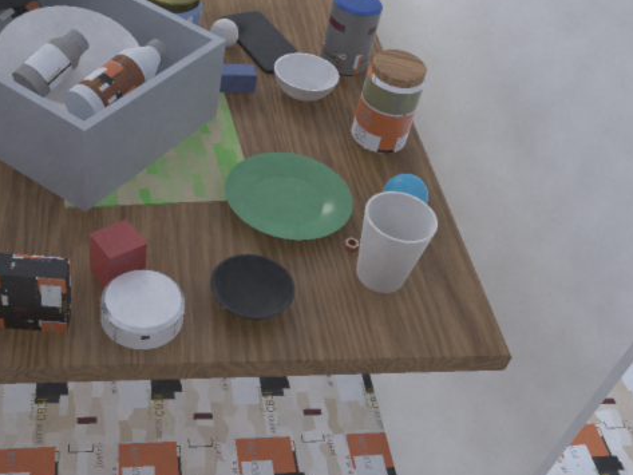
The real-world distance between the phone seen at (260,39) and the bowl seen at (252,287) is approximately 20 in.
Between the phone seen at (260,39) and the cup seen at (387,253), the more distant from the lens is the phone.
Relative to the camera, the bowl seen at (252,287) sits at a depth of 36 in.
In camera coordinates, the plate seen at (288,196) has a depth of 40 in.
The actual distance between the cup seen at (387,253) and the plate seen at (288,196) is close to 7 in.
